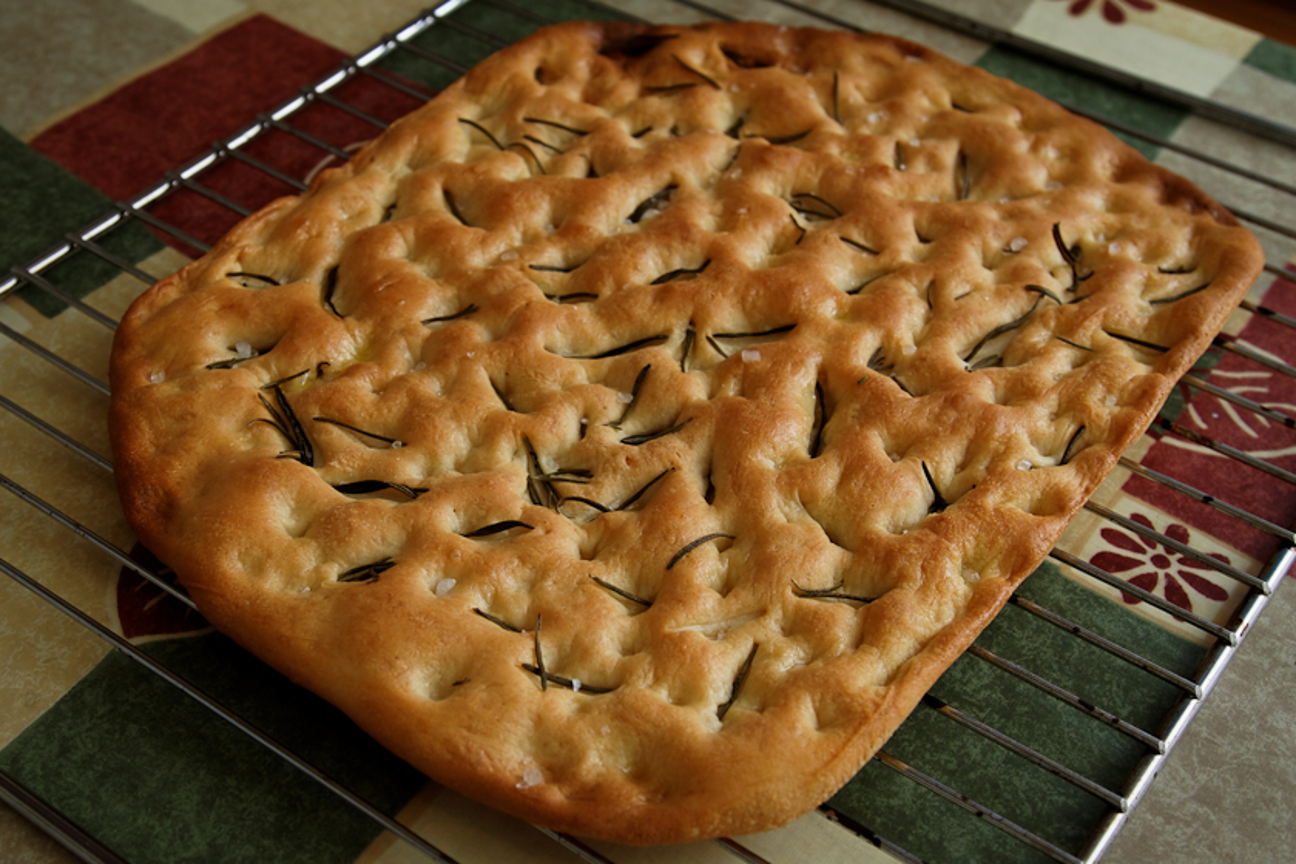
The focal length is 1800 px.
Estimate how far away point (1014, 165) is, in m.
0.551
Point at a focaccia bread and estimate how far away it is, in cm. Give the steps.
Position in the image: (659, 409)
Opposite edges: (142, 540), (1253, 247)
Size in pixels = sqrt((1253 - 142)**2 + (540 - 247)**2) = 1149 px
Real size ~ 31.0 cm
Distance from the camera = focal length * real size / size in pixels = 1800 * 31.0 / 1149 = 48.6 cm
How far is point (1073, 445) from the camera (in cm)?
47.9
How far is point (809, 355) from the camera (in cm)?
49.3
